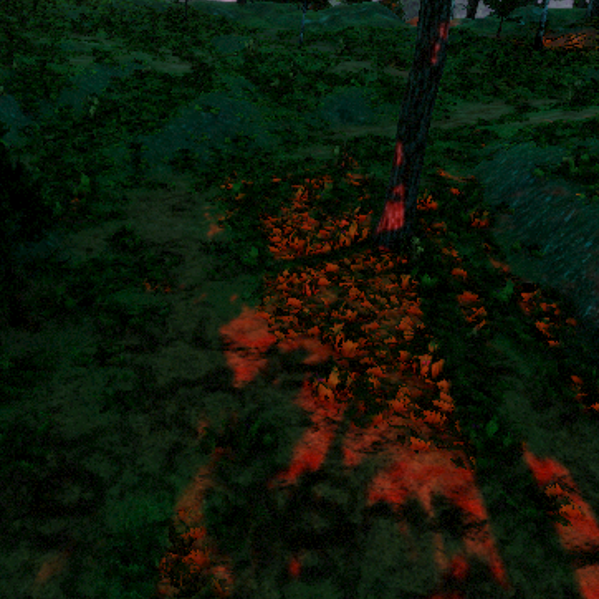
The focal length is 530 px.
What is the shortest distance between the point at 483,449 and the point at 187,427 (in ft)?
13.3

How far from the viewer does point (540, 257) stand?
1142 cm

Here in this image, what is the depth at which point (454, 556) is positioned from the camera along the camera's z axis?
6585mm

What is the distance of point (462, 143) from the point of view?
16.8m

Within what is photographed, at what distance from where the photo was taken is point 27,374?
25.6 feet

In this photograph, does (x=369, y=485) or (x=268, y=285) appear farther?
(x=268, y=285)

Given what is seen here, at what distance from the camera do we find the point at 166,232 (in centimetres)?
1261

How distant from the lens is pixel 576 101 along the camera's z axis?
21267 mm

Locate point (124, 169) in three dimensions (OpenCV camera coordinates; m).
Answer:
(-5.24, -3.89, 14.99)

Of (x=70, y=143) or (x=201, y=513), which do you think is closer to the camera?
(x=201, y=513)

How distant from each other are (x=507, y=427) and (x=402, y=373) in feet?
5.36

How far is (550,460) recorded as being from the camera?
7796 mm

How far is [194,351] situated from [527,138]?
1131 centimetres

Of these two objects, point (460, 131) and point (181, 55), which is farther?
point (181, 55)

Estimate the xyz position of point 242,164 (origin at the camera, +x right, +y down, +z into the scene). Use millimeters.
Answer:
(-1835, -4228, 16078)

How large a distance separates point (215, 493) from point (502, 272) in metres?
7.69

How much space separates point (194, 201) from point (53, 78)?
30.2ft

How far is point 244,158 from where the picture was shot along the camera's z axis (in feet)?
54.3

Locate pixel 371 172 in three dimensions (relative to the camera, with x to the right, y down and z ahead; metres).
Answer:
(1.91, -3.55, 14.77)

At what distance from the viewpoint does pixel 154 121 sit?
16.8 m

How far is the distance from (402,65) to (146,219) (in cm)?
1894

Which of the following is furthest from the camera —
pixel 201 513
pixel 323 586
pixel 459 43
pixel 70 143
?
pixel 459 43

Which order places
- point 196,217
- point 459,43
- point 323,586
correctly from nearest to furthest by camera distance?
point 323,586 < point 196,217 < point 459,43
